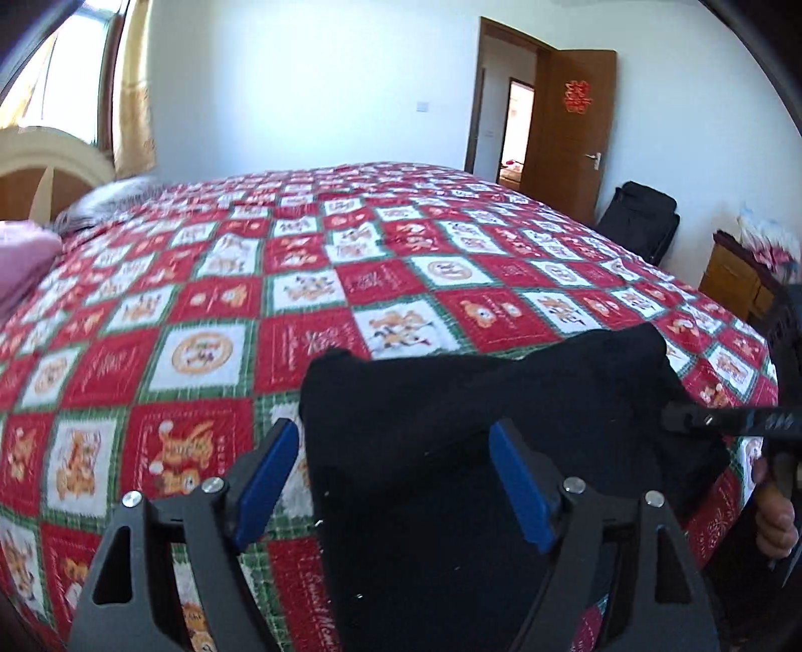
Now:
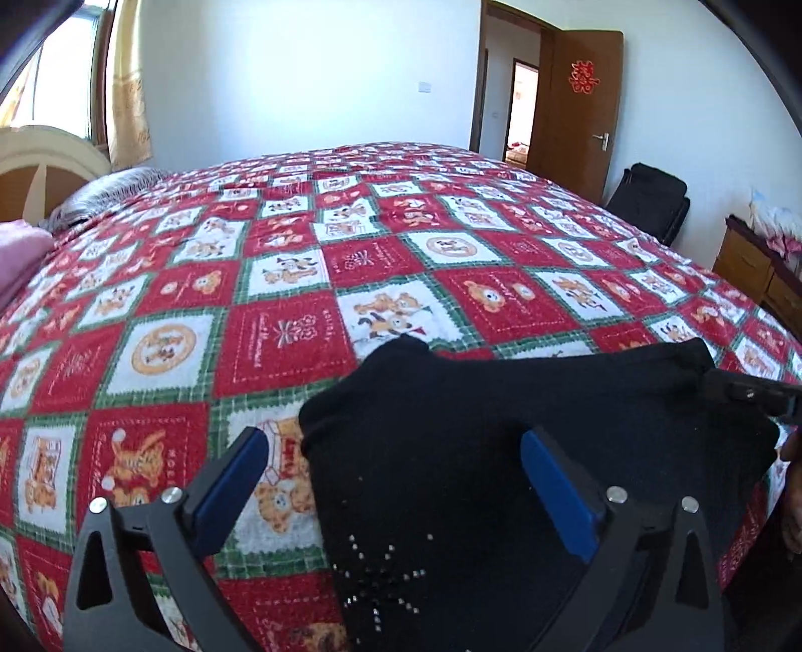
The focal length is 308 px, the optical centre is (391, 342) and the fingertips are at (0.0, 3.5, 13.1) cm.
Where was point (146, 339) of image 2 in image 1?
[184, 344]
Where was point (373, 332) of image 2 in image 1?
[387, 343]
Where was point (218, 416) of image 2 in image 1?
[262, 409]
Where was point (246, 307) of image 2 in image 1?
[275, 320]
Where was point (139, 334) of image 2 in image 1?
[176, 339]
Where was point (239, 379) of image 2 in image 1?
[277, 379]
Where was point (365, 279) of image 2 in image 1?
[377, 298]
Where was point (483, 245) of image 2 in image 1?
[477, 268]
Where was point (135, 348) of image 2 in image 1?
[174, 351]
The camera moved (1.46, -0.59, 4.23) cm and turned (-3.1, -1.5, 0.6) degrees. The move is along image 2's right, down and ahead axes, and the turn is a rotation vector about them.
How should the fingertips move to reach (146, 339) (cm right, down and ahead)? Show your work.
In image 1: (184, 344)
Lens distortion: too large to triangulate
Estimated depth: about 17.3 cm
Right of the camera: about -18.0 cm
Down from the camera: about -0.2 cm
From the fingertips = (right, down, depth) - fingertips = (-18.0, -0.2, 17.3) - (0.0, 3.5, 13.1) = (-18.0, -3.7, 4.2) cm
Between the fingers? no
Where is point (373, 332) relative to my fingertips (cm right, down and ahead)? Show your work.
In image 1: (387, 343)
Lens distortion: small
Corrected for the turn = (387, 343) rotated by (3.1, 1.5, -0.6) degrees = (395, 326)
Disparity in x = 395 - 373 = 22 px
Pixels from centre = 395 - 391 = 4 px
Depth = (focal length * move right - pixels from centre * move ahead) / disparity = (308 * 1.46 - 4 * 4.23) / 22 = (449.68 - 16.92) / 22 = 432.76 / 22 = 19.7 cm
Right of the camera = (x - centre x) * depth / focal length = (373 - 391) * 19.7 / 308 = -1.2 cm
Down from the camera = (y - centre y) * depth / focal length = (332 - 342) * 19.7 / 308 = -0.6 cm
From the fingertips = (right, down, depth) - fingertips = (-1.2, -0.6, 19.7) - (0.0, 3.5, 13.1) = (-1.2, -4.1, 6.6) cm
Between the fingers? no
